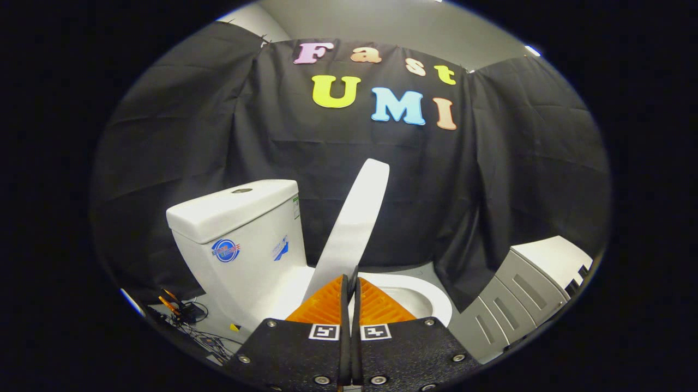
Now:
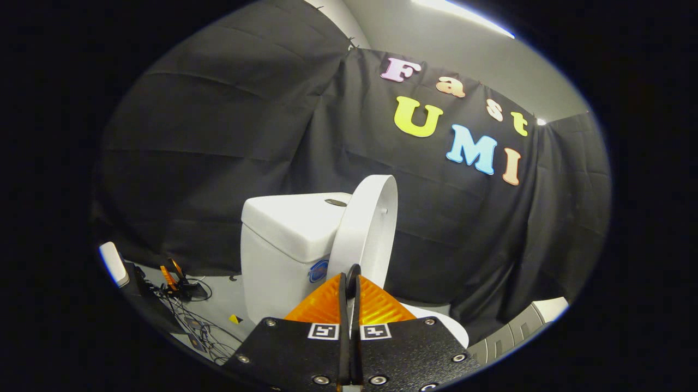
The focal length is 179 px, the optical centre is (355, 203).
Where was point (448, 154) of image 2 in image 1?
[373, 116]
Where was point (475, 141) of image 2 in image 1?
[399, 98]
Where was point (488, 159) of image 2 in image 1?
[416, 111]
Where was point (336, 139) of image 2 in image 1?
[260, 132]
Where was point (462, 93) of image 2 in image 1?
[379, 59]
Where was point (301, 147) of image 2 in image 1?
[232, 150]
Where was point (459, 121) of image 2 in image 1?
[379, 83]
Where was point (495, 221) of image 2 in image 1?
[444, 169]
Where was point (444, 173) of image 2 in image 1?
[374, 134]
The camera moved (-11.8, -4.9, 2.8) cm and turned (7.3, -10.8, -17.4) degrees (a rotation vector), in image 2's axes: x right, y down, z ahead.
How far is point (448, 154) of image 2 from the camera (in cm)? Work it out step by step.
In image 1: (373, 116)
Lens distortion: too large to triangulate
Estimated depth ≈ 90.0 cm
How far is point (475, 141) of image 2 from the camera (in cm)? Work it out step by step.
In image 1: (399, 98)
Lens distortion: too large to triangulate
Estimated depth ≈ 86.9 cm
